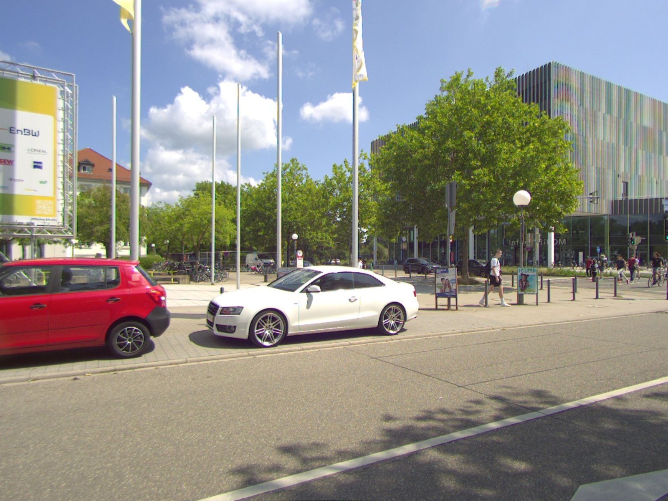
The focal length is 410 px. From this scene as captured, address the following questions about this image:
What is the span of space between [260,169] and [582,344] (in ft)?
145

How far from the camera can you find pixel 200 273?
27581mm

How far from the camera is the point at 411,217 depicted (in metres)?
26.8

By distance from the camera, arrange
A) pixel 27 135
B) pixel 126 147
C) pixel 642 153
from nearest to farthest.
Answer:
pixel 126 147 → pixel 27 135 → pixel 642 153

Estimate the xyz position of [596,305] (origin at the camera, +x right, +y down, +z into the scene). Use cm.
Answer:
(871, 175, 1367)

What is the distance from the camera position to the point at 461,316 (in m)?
10.7

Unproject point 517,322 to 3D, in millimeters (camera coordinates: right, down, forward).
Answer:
(4586, 1734, 10273)

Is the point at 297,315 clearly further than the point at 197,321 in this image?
No

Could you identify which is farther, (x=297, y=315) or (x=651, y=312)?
(x=651, y=312)

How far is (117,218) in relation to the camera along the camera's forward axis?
25.6m

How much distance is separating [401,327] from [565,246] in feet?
225

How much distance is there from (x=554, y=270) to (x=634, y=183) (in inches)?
1809

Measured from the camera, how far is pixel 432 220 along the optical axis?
23.4 m

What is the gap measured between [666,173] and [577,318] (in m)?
84.2

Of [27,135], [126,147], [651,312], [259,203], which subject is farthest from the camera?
[259,203]

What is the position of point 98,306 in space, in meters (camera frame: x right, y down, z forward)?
(-3.54, 0.81, 6.16)

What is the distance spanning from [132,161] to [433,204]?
762 inches

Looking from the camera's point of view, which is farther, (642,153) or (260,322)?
(642,153)

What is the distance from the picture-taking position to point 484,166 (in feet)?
69.5

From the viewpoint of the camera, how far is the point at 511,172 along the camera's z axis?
71.7 feet

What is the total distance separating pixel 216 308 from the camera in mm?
7329

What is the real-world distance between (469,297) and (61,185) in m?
13.5

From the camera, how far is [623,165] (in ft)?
221
